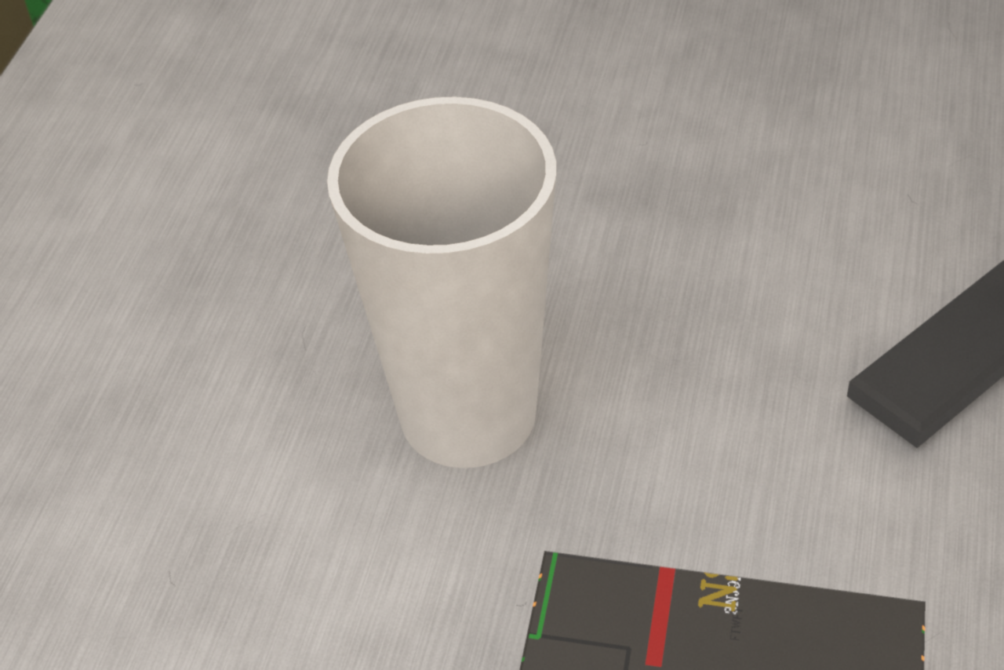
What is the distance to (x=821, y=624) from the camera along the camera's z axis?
1.322ft

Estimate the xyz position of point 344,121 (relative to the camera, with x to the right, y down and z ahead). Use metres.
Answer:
(-0.064, -0.087, 0.640)

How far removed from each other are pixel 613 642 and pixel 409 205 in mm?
161

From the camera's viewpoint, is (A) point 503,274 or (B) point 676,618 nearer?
(B) point 676,618

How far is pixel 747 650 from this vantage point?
39.9cm

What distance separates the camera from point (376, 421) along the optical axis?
1.755 feet

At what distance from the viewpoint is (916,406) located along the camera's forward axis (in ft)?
1.68

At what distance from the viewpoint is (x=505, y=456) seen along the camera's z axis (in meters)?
0.52

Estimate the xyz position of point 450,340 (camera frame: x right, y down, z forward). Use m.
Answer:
(-0.015, 0.002, 0.463)

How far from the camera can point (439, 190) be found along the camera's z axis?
0.49 meters

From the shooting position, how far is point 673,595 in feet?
1.35

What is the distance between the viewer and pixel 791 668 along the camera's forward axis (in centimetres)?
39.5

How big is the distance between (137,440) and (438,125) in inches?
6.13

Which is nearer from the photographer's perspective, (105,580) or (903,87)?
(105,580)

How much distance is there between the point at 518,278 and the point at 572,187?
0.16 metres

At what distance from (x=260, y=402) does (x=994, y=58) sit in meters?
0.33

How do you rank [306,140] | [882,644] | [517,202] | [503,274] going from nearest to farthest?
[882,644], [503,274], [517,202], [306,140]
